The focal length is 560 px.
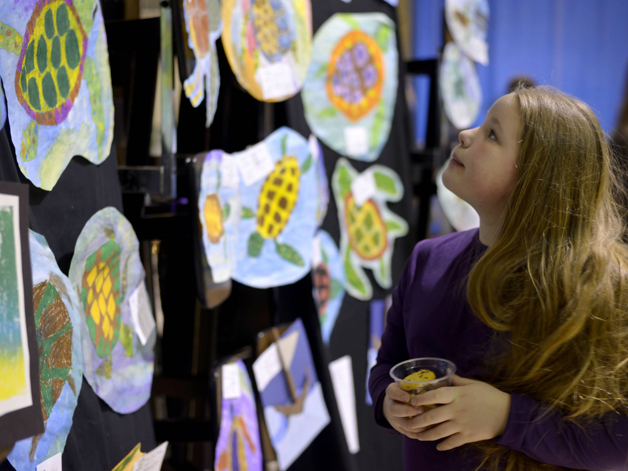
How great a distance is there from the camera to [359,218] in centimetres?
198

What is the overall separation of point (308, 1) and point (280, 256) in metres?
0.76

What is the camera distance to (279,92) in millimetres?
1557

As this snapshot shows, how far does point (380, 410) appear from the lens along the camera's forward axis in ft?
3.27

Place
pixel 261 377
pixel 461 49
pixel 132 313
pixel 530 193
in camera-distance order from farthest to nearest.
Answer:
1. pixel 461 49
2. pixel 261 377
3. pixel 132 313
4. pixel 530 193

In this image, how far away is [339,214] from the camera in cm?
188

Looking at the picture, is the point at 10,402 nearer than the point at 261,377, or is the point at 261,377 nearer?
the point at 10,402

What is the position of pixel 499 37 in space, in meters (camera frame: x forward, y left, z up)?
(4.05, -1.32, 1.41)

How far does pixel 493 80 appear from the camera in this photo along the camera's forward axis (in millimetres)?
4058

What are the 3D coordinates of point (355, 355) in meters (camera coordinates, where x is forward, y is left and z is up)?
(1.96, -0.14, -0.41)

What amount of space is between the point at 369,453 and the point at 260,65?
1.36 m

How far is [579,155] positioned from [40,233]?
2.79 ft

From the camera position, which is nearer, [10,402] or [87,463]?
[10,402]

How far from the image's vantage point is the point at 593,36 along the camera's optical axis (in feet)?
12.9

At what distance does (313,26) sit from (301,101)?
9.3 inches

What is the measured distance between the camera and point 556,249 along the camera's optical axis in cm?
88

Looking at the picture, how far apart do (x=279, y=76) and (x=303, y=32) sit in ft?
0.61

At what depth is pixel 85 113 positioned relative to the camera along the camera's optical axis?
0.97 metres

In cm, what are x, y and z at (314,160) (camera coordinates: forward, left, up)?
(172, 0, 23)

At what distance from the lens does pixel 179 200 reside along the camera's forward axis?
131 cm

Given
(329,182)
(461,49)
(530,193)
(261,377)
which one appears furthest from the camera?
(461,49)

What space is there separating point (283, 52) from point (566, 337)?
42.5 inches

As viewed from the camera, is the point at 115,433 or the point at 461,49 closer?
the point at 115,433
